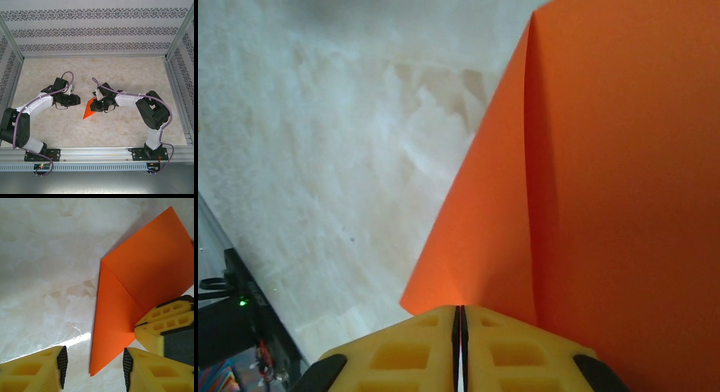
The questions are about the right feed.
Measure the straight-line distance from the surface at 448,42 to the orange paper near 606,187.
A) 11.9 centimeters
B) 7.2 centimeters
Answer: B
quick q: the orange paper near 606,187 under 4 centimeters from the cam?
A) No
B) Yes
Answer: A
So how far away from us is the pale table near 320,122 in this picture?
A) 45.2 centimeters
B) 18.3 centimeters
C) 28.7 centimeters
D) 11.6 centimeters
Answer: B
